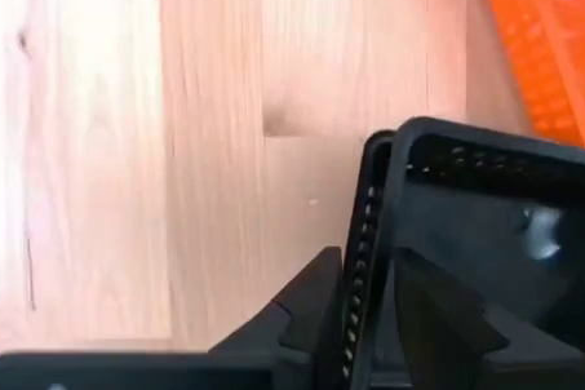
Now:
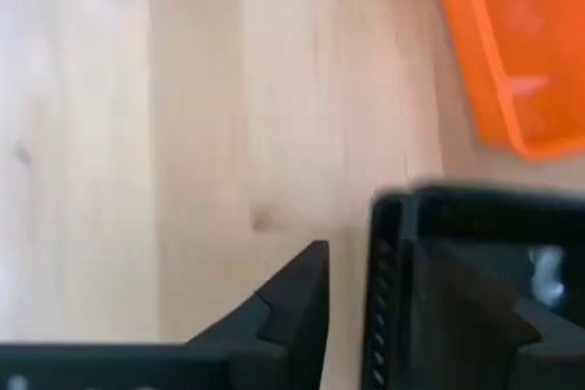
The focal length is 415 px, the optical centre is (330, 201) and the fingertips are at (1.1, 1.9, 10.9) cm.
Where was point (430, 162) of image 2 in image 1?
[453, 61]
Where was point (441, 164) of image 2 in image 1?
[463, 64]
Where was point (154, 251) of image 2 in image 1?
[162, 167]
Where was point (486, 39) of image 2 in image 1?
out of view
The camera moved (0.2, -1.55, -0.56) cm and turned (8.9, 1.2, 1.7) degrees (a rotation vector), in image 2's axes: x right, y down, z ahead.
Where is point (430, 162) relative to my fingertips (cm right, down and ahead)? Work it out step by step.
In image 1: (453, 61)
Lens distortion: small
With the camera's turn undone = (453, 61) rotated by (-8.9, -1.2, -1.7) degrees = (436, 127)
Disparity in y = 127 - 162 = -35 px
Pixels from centre = 127 - 201 = -74 px
Depth = (focal length * move down - pixels from centre * move ahead) / disparity = (415 * (-1.55) - (-74) * (-0.56)) / (-35) = (-643.25 - 41.44) / (-35) = -684.69 / (-35) = 19.6 cm
Right of the camera = (x - centre x) * depth / focal length = (430 - 330) * 19.6 / 415 = 4.7 cm
Down from the camera = (y - centre y) * depth / focal length = (162 - 201) * 19.6 / 415 = -1.8 cm
Offset = (right, down, depth) - fingertips = (4.7, -1.8, 19.6) - (1.1, 1.9, 10.9) = (3.6, -3.7, 8.7) cm
If I closed now, would that point be between the fingertips? no
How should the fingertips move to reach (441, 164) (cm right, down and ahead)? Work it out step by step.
In image 1: (463, 64)
Lens distortion: small
With the camera's turn undone = (463, 64) rotated by (-8.9, -1.2, -1.7) degrees = (446, 130)
Disparity in y = 130 - 164 = -34 px
Pixels from centre = 130 - 201 = -71 px
Depth = (focal length * move down - pixels from centre * move ahead) / disparity = (415 * (-1.55) - (-71) * (-0.56)) / (-34) = (-643.25 - 39.76) / (-34) = -683.01 / (-34) = 20.1 cm
Right of the camera = (x - centre x) * depth / focal length = (441 - 330) * 20.1 / 415 = 5.4 cm
Down from the camera = (y - centre y) * depth / focal length = (164 - 201) * 20.1 / 415 = -1.8 cm
Offset = (right, down, depth) - fingertips = (5.4, -1.8, 20.1) - (1.1, 1.9, 10.9) = (4.3, -3.7, 9.2) cm
If I closed now, would that point be between the fingertips? no
